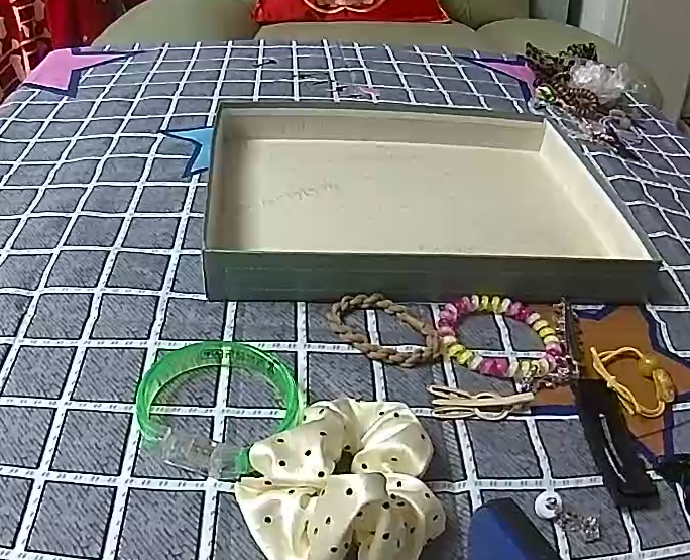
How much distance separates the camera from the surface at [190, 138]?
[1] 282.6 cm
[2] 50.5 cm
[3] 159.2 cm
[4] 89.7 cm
2
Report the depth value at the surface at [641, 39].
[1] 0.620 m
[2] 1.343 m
2
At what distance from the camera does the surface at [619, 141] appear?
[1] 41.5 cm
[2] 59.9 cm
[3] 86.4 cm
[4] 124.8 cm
2
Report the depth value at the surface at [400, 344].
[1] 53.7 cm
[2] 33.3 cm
2
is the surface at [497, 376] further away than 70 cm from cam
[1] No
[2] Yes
1
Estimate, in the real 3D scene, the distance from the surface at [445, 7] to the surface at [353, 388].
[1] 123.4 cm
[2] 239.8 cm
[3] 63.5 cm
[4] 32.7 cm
1
